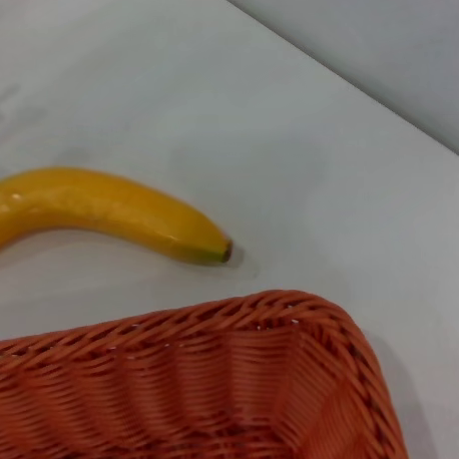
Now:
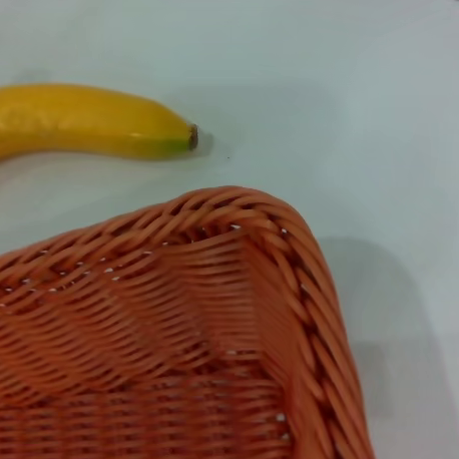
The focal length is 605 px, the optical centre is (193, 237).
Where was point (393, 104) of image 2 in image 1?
[413, 261]
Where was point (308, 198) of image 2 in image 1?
hidden
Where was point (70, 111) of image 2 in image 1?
[121, 204]
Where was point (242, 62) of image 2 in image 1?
[282, 188]
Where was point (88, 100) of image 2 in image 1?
[140, 198]
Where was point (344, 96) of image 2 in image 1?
[370, 242]
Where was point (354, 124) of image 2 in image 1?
[375, 271]
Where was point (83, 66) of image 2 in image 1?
[136, 158]
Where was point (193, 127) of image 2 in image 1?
[230, 243]
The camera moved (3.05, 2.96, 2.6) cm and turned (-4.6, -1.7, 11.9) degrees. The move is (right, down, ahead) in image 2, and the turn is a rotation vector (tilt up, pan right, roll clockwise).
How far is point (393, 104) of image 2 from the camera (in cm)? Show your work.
Match in image 1: (413, 261)
Lens distortion: small
With the camera's turn undone = (413, 261) rotated by (4.6, 1.7, -11.9) degrees = (429, 164)
Shift in y = 164 - 104 = 60 px
Pixels from centre = 164 - 237 = -73 px
Depth = (focal length * move down - pixels from centre * move ahead) / shift = (605 * 2.96 - (-73) * 2.6) / 60 = (1790.8 - (-189.8)) / 60 = 1980.6 / 60 = 33.0 cm
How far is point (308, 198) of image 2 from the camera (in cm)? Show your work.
Match in image 1: hidden, so can't triangulate
Estimated depth ~ 32.7 cm
